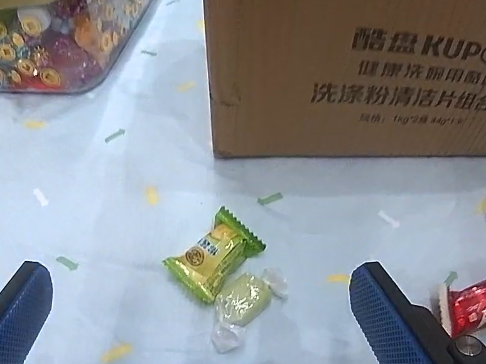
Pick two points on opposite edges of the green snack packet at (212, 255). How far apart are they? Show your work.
Actual size ≈ 4.2 cm
Edge pixels: (184, 285), (243, 225)
Apparent size = √((243 - 184)² + (285 - 225)²) = 84 px
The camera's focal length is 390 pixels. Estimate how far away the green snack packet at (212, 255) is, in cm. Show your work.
Depth = focal length · actual size / apparent size = 390 · 4.2 / 84 = 19.5 cm
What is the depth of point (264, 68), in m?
0.18
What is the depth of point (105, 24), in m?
0.28
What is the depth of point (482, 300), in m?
0.14
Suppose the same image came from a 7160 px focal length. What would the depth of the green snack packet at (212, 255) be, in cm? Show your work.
Depth = focal length · actual size / apparent size = 7160 · 4.2 / 84 = 358.0 cm
